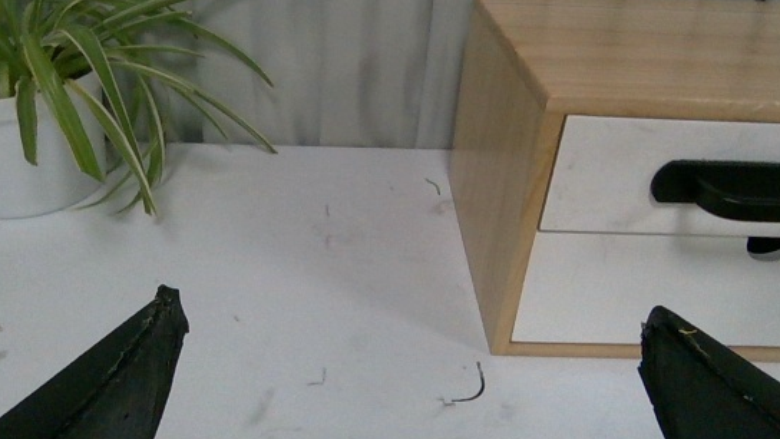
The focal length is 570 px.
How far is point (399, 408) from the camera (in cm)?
39.0
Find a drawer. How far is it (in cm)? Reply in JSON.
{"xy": [608, 157], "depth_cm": 33.4}
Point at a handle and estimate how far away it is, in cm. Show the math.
Location: (759, 192)
Edges: (730, 219), (732, 163)
Size in pixels = sqrt((732 - 730)**2 + (219 - 163)**2) = 56 px
Actual size ~ 3.3 cm
Depth = focal length * actual size / size in pixels = 570 * 3.3 / 56 = 33.6 cm
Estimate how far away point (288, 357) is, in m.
0.425
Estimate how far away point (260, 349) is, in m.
0.431
